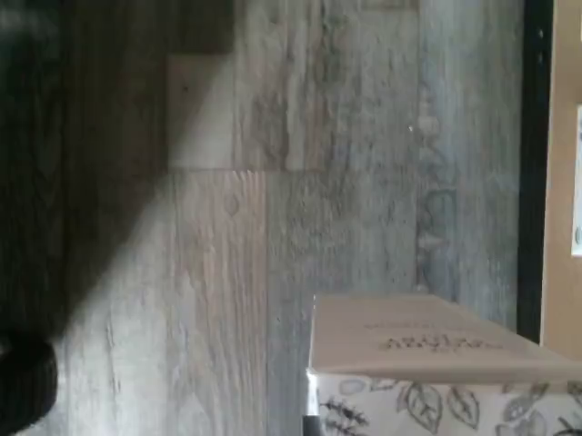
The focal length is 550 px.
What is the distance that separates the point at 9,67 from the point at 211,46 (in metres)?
0.196

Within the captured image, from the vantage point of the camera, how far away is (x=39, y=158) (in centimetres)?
53.1

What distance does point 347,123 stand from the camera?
1.705 ft

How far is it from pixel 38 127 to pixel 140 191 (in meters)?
0.115

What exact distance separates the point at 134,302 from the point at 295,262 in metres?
0.161

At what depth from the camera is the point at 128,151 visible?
1.731ft

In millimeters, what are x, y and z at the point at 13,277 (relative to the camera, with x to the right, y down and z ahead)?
(-277, 48, 536)

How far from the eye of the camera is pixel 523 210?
0.510 meters

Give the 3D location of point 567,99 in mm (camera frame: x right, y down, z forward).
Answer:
(216, -103, 444)

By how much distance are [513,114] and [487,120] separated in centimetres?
2.4

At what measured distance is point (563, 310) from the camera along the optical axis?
0.451 meters

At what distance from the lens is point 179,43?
0.523 metres

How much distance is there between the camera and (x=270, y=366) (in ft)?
1.741

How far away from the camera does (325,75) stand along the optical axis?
519 millimetres

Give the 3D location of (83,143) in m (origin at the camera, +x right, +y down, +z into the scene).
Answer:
(-0.207, -0.081, 0.529)

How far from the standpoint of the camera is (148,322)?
53.2 cm

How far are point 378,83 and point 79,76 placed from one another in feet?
0.935

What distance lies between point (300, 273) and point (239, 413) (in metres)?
0.148
